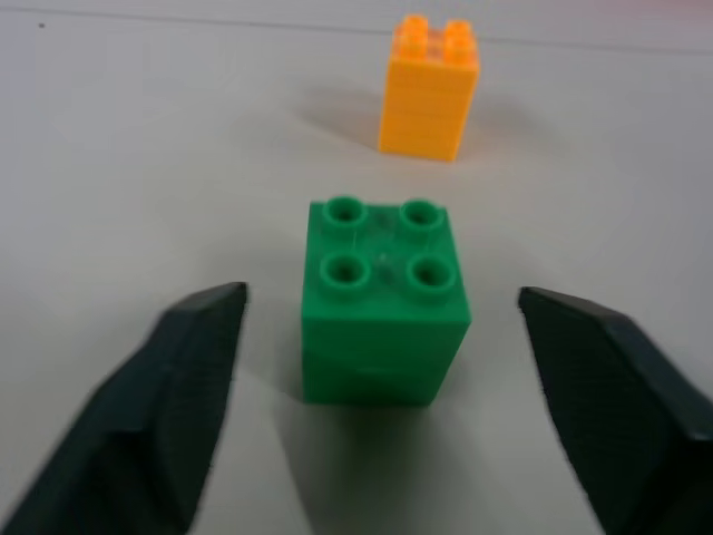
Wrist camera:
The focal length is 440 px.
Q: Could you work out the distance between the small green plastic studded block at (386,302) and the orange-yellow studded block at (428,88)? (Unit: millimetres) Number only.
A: 110
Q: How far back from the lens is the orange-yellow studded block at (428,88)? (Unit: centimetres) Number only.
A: 16.5
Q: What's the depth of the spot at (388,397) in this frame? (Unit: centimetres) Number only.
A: 10.6
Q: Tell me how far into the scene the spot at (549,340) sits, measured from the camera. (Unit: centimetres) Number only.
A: 8.6
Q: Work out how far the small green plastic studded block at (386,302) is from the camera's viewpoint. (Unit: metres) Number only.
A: 0.087
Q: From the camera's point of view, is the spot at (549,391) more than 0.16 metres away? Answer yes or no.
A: no
